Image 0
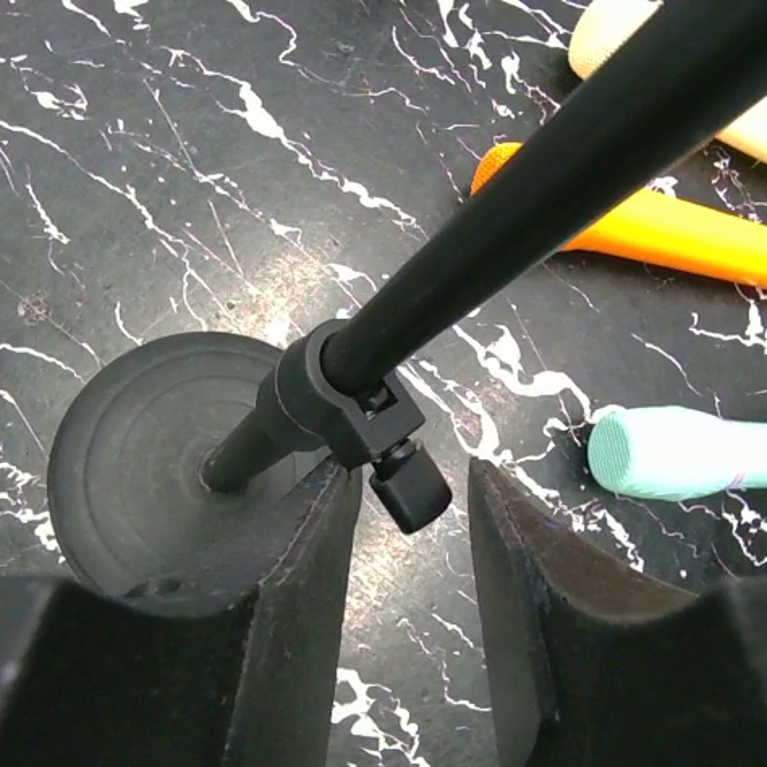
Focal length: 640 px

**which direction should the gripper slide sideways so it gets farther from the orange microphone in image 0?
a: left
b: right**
a

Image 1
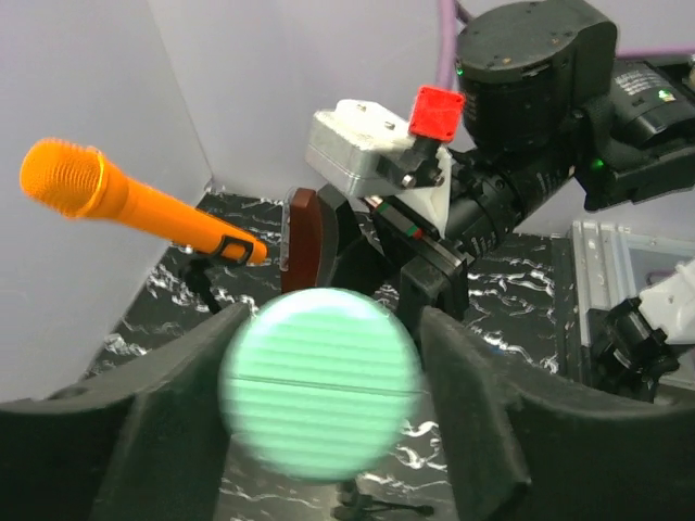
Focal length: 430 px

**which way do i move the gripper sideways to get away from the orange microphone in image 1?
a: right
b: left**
a

